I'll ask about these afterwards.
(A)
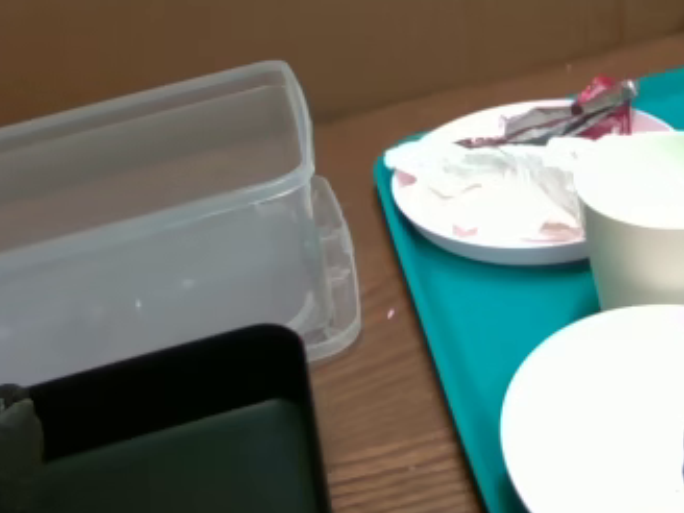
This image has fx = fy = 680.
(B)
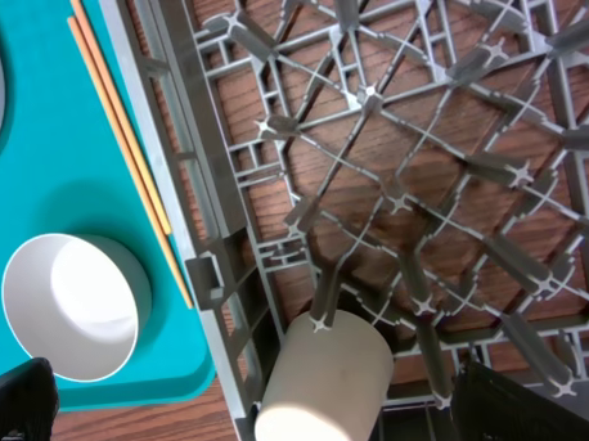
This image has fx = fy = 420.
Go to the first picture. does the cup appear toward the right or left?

right

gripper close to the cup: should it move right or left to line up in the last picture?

left

